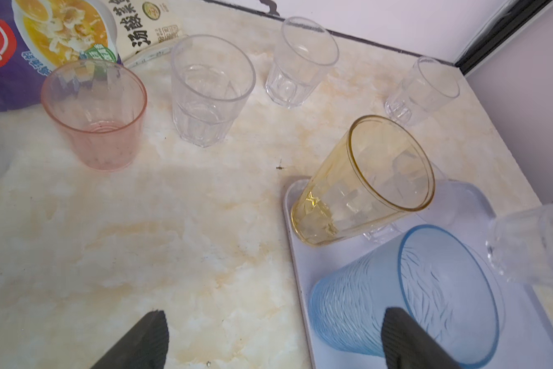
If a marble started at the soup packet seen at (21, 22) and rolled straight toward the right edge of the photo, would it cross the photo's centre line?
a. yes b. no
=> a
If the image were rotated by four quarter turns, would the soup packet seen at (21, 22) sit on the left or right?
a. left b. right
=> a
